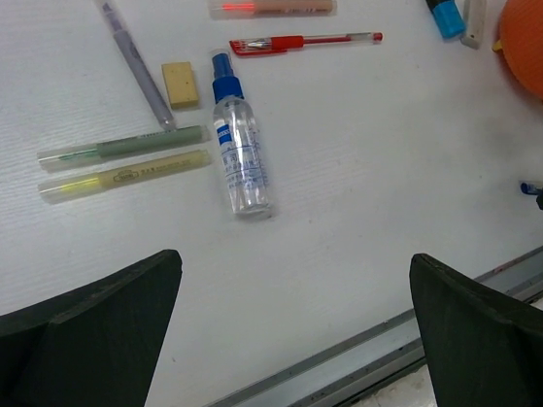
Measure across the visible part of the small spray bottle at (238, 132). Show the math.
Real size: about 3.2 cm
Edge pixels: (218, 137), (258, 129)
Apparent size = sqrt((258 - 218)^2 + (137 - 129)^2) = 41 px
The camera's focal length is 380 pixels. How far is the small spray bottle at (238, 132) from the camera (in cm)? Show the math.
Distance from the camera = focal length * real size / apparent size = 380 * 3.2 / 41 = 29.7 cm
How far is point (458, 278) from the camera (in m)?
0.112
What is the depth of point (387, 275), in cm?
34.4
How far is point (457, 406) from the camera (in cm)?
10.2
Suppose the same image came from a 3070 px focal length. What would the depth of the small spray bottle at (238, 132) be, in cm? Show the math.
Distance from the camera = focal length * real size / apparent size = 3070 * 3.2 / 41 = 239.6 cm
